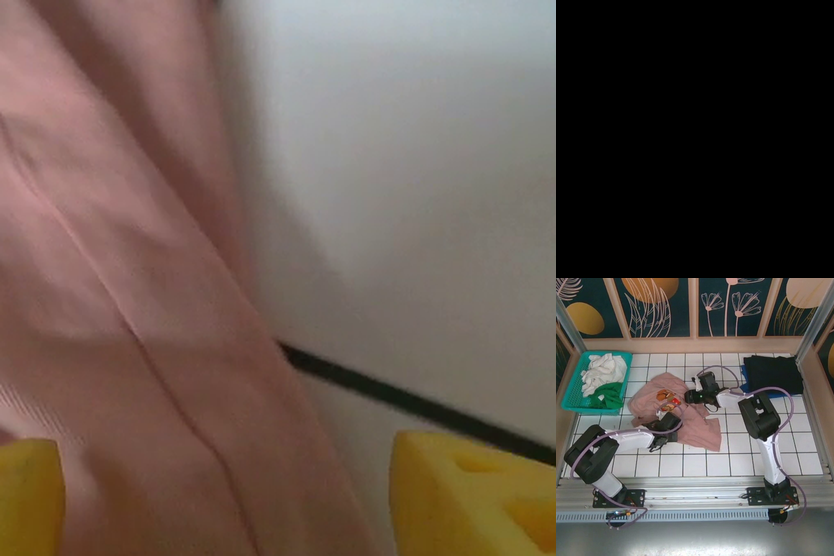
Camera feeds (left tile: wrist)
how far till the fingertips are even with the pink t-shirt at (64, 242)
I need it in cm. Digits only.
4.7
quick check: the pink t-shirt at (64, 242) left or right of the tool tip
left
